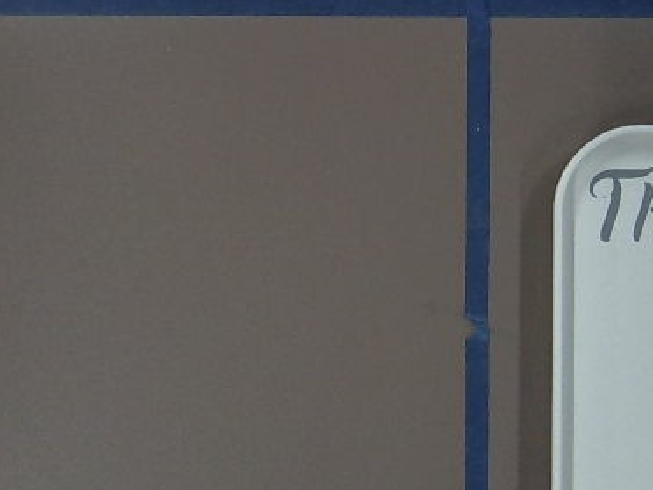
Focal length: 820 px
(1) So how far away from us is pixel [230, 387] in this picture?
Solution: Its depth is about 13.9 inches.
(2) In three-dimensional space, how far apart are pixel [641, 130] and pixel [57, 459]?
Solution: Just about 11.1 inches.
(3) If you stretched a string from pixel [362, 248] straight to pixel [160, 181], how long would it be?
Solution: My estimate is 3.5 inches.
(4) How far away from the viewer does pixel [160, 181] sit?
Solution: Its depth is about 13.7 inches.
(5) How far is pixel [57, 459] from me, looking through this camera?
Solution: The depth is 14.0 inches.
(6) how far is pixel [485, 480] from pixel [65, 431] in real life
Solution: Around 7.1 inches.
